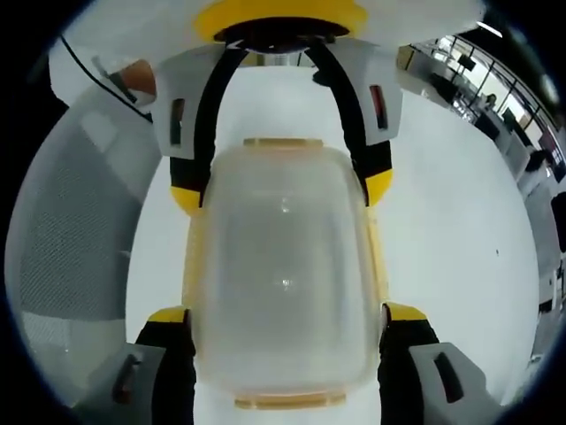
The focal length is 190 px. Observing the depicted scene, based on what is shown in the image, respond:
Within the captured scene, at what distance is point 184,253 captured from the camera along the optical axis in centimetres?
16.9

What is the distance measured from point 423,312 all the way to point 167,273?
279 mm

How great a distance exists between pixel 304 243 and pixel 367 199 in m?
0.06

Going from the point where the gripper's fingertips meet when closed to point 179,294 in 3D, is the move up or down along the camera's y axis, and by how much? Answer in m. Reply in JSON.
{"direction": "down", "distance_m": 0.020}

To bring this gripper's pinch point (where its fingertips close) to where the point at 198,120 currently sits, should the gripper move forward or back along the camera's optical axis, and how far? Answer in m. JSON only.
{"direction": "back", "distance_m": 0.050}

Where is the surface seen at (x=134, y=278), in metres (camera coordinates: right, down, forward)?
(-0.170, 0.068, 0.151)

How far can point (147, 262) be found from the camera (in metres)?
0.16

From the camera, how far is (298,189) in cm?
16.7

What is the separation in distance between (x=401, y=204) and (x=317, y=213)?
127 mm

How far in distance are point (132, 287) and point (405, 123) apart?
516mm

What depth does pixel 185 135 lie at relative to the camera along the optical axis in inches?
3.20

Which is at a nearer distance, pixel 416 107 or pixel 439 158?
pixel 439 158

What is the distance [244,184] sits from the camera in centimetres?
16.6

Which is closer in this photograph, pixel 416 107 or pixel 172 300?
pixel 172 300

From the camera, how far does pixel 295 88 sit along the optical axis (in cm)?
30.8

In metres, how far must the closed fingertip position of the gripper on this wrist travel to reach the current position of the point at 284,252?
0.04

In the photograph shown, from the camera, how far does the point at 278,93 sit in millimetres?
296

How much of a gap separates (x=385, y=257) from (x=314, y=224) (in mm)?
90

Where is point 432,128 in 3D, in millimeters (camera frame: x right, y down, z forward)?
(341, -208, 300)

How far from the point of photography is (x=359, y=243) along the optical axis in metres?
0.15

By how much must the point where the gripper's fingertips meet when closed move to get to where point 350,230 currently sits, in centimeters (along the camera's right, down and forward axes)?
(4.4, -4.4, 2.6)

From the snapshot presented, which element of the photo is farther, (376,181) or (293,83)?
(293,83)

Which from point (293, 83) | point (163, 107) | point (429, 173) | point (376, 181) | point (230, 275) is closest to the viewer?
point (163, 107)

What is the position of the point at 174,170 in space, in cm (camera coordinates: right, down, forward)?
(-6.8, -2.9, 9.8)

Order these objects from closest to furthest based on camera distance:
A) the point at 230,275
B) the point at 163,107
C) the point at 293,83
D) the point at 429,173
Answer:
the point at 163,107 < the point at 230,275 < the point at 429,173 < the point at 293,83

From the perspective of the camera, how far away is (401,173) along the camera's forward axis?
22.5 centimetres

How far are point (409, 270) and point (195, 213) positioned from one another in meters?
0.22
